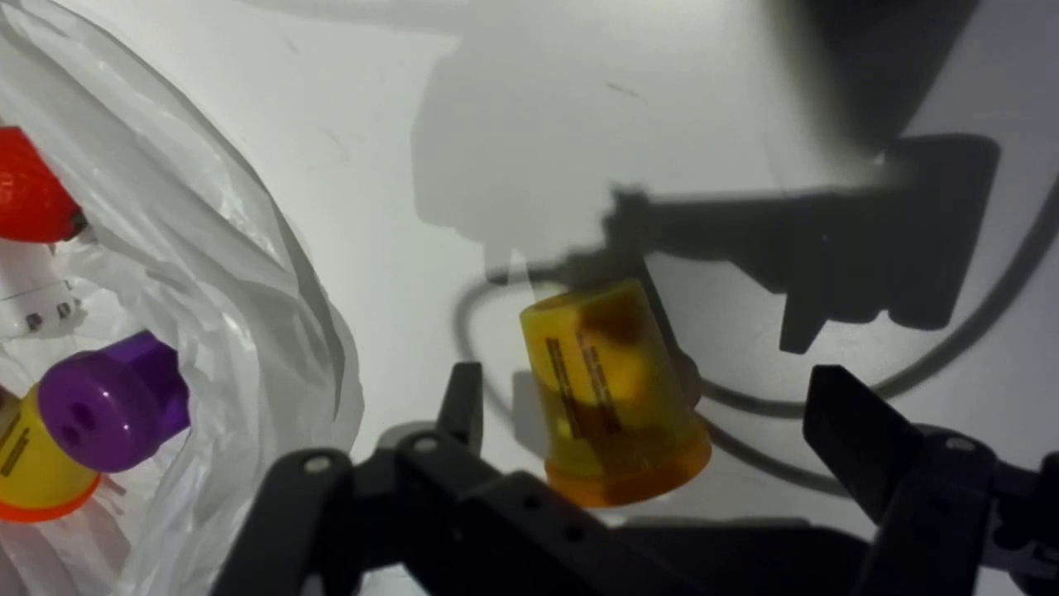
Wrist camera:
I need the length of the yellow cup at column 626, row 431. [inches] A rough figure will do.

2 in

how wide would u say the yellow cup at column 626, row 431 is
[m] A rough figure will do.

0.04 m

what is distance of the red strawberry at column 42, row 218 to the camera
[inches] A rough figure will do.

9 in

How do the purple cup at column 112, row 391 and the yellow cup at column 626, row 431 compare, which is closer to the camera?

the yellow cup

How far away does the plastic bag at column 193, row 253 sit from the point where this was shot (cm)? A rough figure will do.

20 cm

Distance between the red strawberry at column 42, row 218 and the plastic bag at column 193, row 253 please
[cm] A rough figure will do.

8 cm

